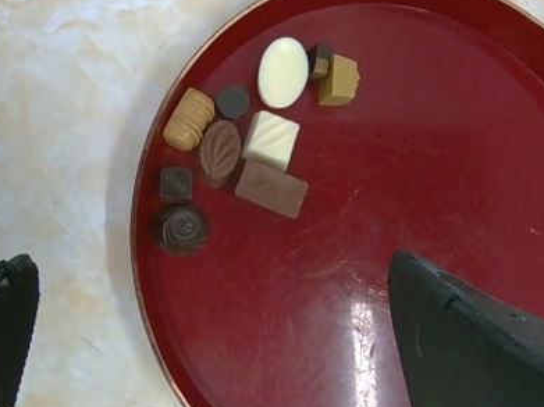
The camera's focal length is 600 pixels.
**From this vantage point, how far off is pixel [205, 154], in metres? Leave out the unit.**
0.317

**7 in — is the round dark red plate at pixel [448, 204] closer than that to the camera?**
no

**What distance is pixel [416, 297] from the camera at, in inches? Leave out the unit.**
5.2

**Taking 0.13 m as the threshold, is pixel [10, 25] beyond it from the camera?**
yes

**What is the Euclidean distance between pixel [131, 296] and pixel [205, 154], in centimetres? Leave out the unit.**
8.5

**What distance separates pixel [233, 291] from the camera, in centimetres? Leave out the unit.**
32.8

